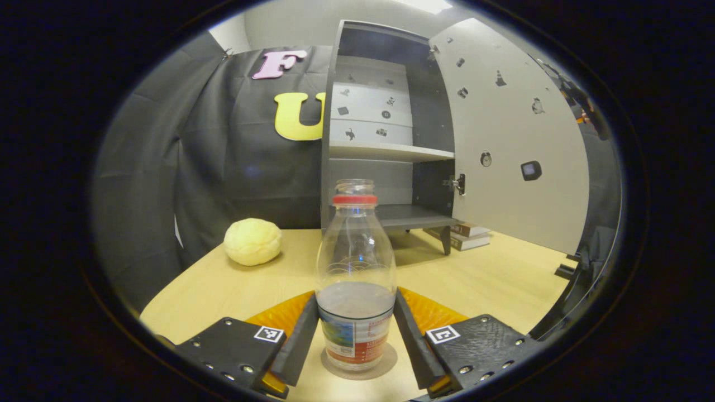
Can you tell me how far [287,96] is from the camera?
684 millimetres

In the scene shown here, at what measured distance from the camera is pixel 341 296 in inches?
4.09

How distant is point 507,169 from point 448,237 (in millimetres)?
287

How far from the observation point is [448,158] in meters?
0.456

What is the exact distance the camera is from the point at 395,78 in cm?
64.3

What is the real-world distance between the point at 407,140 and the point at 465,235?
0.492m

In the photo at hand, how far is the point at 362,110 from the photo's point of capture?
25.18 inches

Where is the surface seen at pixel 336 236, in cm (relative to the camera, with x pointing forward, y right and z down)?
(11.4, -1.3, 2.4)

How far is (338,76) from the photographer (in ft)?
1.942

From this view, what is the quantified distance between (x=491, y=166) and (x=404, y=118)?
50.0 centimetres

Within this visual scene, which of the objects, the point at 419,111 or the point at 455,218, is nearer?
the point at 455,218

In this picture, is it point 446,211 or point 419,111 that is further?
point 419,111

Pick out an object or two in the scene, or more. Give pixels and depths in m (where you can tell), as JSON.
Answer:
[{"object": "table", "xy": [491, 279], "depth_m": 0.326}, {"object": "pale yellow bun", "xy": [253, 241], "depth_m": 0.380}, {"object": "clear plastic bottle", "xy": [356, 279]}, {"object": "round coaster", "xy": [385, 365]}, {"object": "grey cabinet", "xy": [385, 139], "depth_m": 0.677}]

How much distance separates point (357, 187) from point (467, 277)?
17.54 inches

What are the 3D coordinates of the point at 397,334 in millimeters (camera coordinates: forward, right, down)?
(200, 63, 232)

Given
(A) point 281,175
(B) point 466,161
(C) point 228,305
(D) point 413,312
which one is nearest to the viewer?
(D) point 413,312

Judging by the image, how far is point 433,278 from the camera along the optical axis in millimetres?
380

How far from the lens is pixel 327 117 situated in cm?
33.8
